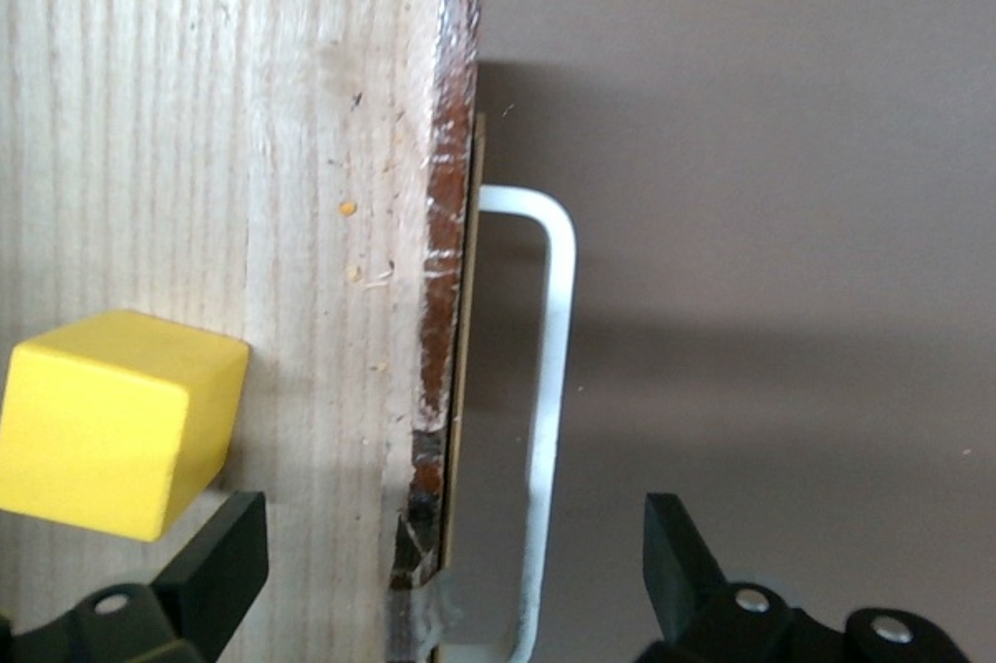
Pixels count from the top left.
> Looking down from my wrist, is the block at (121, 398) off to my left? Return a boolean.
true
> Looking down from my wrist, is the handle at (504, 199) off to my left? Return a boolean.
false
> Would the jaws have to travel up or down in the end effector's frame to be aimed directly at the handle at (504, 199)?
up
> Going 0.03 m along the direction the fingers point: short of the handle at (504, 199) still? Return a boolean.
true
